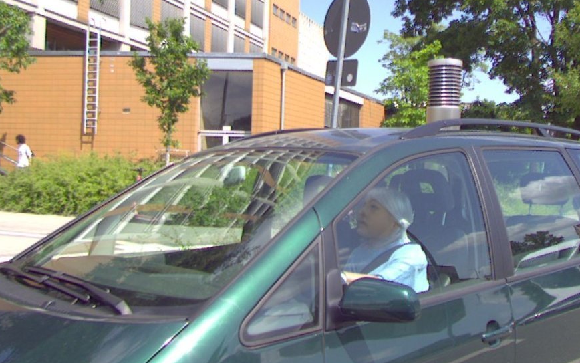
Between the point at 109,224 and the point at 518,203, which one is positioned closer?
the point at 518,203

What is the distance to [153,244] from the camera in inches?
131

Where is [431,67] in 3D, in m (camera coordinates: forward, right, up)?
(18.62, 3.95, 3.06)

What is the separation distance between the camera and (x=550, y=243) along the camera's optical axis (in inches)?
143

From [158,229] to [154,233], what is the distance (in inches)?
4.5

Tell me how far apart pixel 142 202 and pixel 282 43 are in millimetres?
56293

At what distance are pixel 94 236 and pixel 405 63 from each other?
20.4m

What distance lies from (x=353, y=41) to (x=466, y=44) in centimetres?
2906

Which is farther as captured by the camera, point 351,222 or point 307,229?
point 307,229

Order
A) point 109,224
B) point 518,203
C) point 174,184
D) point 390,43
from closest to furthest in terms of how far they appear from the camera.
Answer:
point 518,203 → point 109,224 → point 174,184 → point 390,43

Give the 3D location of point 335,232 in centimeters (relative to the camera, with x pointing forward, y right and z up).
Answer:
(364, 25, -27)

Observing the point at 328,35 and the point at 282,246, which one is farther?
the point at 328,35

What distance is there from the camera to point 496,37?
33992 mm

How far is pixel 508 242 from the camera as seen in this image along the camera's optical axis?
150 inches

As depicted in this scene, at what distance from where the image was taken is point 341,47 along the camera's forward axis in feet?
19.5

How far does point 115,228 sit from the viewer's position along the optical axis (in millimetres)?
3200

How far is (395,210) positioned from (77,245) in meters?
1.49

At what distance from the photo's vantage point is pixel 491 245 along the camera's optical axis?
3883 millimetres

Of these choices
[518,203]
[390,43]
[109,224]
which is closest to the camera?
[518,203]

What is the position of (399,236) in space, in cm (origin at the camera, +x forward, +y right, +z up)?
(444, 73, -35)

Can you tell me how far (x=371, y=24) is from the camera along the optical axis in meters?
5.78

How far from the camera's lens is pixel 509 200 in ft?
9.85

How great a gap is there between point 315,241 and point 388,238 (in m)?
0.94
